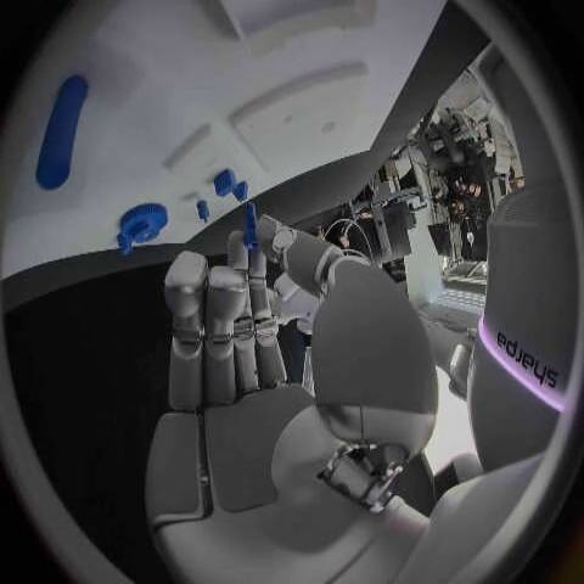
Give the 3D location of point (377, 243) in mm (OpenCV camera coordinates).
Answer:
(664, -280, 1105)

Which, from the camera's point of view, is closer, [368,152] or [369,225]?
[368,152]

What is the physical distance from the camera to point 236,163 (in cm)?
15.3

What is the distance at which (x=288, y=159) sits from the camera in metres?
0.19

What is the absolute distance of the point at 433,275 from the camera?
111.92 inches

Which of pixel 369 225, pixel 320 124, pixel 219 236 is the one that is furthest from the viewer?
pixel 369 225

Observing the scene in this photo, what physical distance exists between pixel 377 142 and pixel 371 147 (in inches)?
0.57

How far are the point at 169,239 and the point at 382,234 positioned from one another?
1.26 metres

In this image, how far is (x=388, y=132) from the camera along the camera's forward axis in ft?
0.56

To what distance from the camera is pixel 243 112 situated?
0.311 ft

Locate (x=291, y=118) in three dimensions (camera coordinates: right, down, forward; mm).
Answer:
(2, -121, 113)

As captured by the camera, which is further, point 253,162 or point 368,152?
point 368,152

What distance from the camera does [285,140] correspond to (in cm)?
14.3

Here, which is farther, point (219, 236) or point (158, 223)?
point (219, 236)

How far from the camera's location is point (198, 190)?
167 mm

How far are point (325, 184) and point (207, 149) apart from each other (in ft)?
0.92

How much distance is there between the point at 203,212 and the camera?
17.4 cm

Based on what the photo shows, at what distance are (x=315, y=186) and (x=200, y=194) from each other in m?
0.24

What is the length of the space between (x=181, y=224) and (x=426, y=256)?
4105 mm

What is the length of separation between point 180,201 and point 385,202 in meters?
1.35

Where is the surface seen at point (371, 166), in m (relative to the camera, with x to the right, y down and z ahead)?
(0.179, -0.217, 0.290)

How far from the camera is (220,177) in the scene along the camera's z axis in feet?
0.48

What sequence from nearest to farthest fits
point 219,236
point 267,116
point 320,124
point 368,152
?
point 267,116 → point 320,124 → point 368,152 → point 219,236
